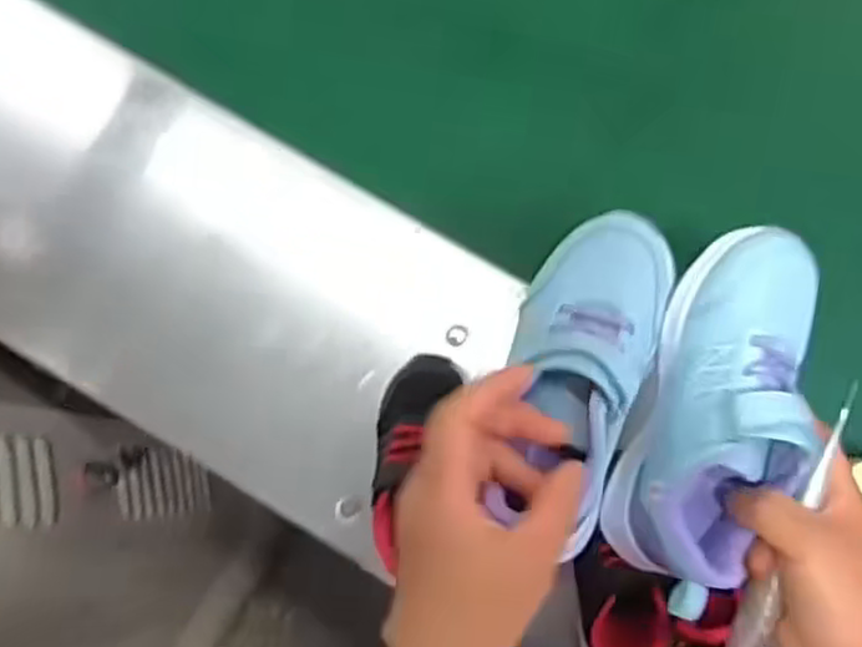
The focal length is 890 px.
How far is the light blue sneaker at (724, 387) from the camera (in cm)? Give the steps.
Opposite edges: (791, 233), (675, 582)
Actual size parallel to the image plane ≈ 17.7 cm
Apparent size = √((791 − 675)² + (582 − 233)²) = 368 px
Distance from the camera = focal length × actual size ÷ apparent size = 890 × 17.7 ÷ 368 = 42.8 cm
